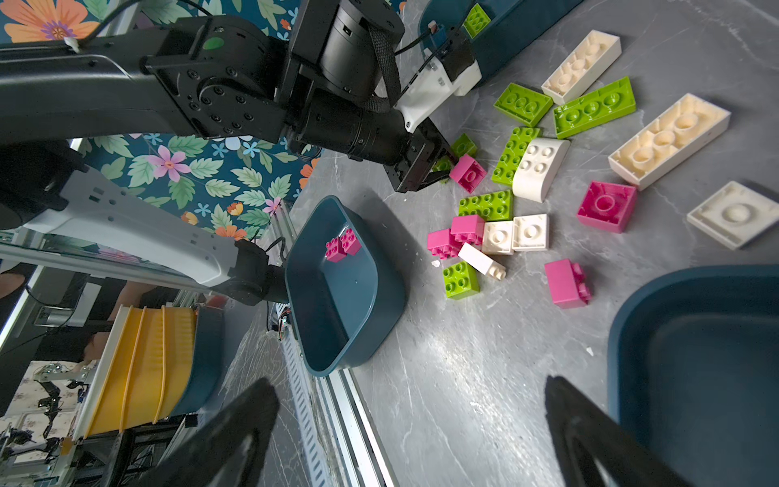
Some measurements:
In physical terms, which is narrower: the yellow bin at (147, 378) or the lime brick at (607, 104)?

The lime brick.

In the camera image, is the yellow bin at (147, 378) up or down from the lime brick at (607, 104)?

Down.

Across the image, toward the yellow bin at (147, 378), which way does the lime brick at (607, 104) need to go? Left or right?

Left.

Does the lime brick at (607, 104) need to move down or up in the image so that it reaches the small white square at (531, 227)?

Down.

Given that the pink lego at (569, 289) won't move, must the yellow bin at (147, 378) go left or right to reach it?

Right.

